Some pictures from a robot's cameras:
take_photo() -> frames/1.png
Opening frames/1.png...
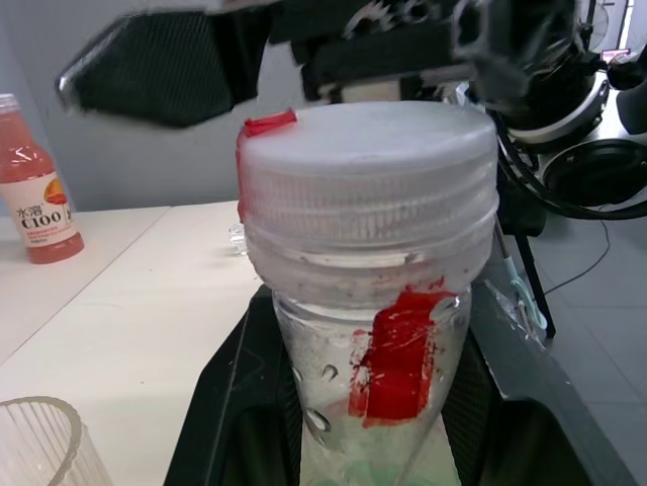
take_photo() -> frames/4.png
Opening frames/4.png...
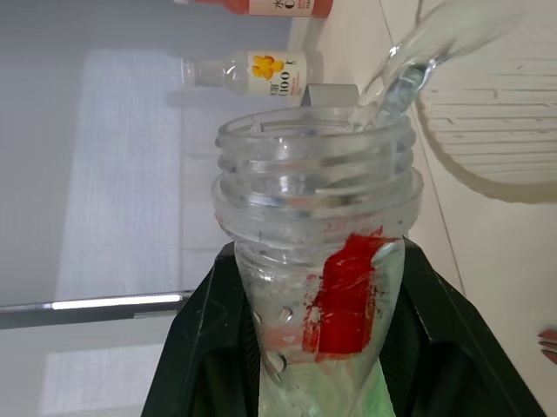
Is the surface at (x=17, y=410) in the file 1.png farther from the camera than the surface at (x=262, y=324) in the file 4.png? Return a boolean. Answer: true
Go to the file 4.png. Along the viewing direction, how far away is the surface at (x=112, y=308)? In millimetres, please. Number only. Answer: 628
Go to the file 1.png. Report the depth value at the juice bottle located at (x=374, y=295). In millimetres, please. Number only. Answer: 55
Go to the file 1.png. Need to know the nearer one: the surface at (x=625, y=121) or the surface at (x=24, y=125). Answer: surface at (x=625, y=121)
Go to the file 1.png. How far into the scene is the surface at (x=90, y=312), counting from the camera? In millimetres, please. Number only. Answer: 390
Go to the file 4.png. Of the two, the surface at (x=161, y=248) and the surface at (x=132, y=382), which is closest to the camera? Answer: surface at (x=132, y=382)
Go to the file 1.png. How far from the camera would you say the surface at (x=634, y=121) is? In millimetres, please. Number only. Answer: 236
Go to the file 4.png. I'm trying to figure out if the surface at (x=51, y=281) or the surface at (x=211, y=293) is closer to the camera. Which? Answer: surface at (x=211, y=293)
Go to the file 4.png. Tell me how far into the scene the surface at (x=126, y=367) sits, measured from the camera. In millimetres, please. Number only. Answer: 586
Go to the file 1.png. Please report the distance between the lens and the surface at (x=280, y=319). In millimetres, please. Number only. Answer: 64
